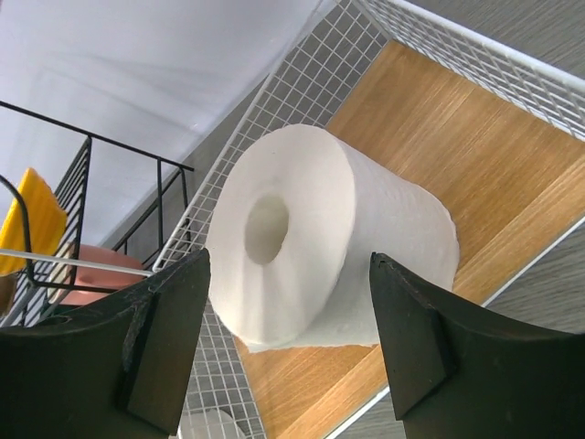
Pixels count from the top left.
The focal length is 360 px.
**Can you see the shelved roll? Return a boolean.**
True

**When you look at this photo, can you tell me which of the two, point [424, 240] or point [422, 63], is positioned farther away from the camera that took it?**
Point [422, 63]

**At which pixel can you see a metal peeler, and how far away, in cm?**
I can't spot any metal peeler.

